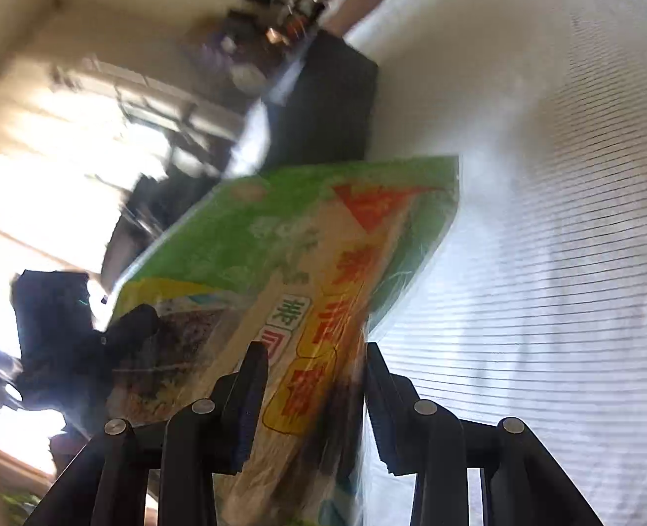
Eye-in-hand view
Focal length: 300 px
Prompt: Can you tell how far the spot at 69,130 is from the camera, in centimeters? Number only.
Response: 120.2

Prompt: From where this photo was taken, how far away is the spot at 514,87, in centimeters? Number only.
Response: 17.4

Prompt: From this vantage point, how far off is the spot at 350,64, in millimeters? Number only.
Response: 390

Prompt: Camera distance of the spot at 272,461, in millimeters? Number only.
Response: 93

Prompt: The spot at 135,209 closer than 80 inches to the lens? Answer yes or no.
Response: Yes

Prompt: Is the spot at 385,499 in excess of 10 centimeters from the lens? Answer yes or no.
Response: Yes

